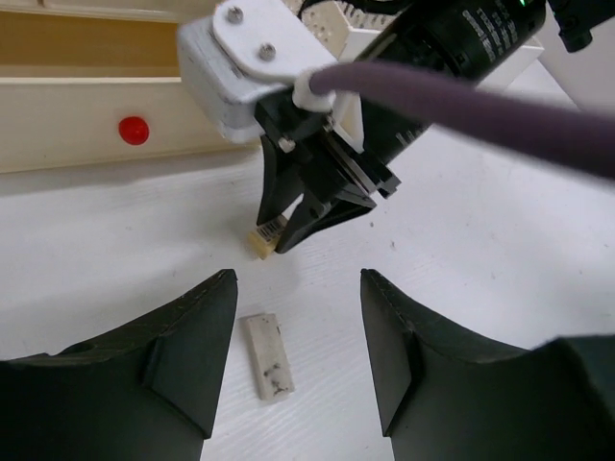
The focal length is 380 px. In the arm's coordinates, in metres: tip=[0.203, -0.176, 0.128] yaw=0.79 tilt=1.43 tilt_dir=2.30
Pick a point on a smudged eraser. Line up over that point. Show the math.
Smudged eraser: at (267, 355)
Where the gripper would land: (233, 350)
Error right in the picture ≈ 0.021 m
Error up in the picture ≈ -0.004 m
Picture right, in the arm's axes = (cos(yaw), sin(yaw)) = (cos(0.79), sin(0.79)) = (0.704, 0.710)
Picture up, in the arm's axes = (-sin(yaw), cos(yaw)) = (-0.710, 0.704)
Move = error right × picture right + error up × picture up = 0.021 × (0.704, 0.710) + (-0.004) × (-0.710, 0.704) = (0.018, 0.012) m
Target = tip + move = (0.203, -0.176) + (0.018, 0.012) = (0.221, -0.164) m
Distance to move = √(0.018² + 0.012²) = 0.022 m
Lined up to begin with (within 0.02 m)? 0.022 ≥ 0.02, so no
